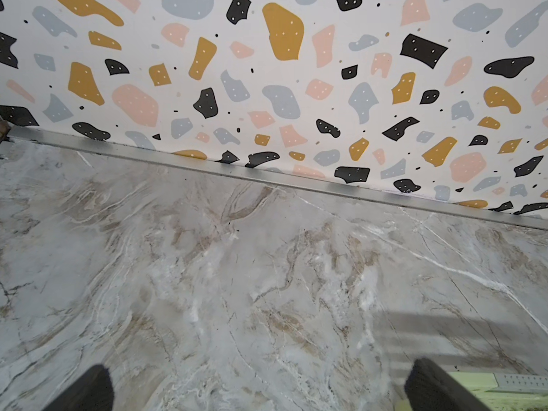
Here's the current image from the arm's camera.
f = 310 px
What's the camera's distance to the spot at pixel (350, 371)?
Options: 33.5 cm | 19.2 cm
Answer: 33.5 cm
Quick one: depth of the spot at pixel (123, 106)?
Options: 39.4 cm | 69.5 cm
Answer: 39.4 cm
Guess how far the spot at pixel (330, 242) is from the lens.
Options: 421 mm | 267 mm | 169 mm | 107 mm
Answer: 421 mm
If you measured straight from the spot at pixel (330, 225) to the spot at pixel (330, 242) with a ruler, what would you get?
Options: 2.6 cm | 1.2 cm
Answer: 2.6 cm
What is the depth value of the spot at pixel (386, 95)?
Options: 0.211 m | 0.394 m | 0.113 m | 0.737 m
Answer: 0.394 m
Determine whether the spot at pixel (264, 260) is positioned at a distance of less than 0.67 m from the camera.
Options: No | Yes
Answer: Yes
